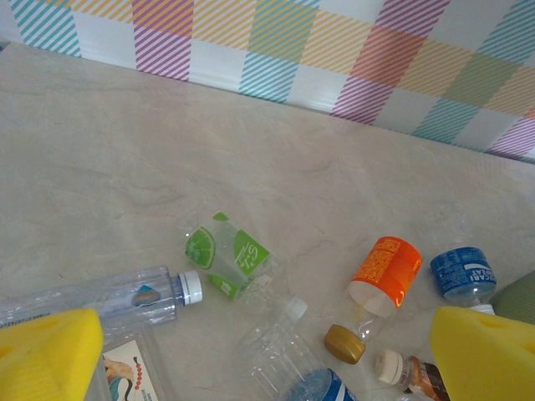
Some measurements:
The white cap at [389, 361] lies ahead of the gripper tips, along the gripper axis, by 16.1 centimetres.
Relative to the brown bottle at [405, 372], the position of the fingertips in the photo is higher.
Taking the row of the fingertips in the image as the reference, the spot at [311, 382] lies below it.
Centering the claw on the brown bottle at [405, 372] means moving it 14.5 centimetres right and 22.9 centimetres down.
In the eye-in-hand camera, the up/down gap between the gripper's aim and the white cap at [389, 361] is 22.3 centimetres down.
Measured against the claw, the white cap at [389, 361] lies right.
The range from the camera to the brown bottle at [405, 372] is 33.1 centimetres.
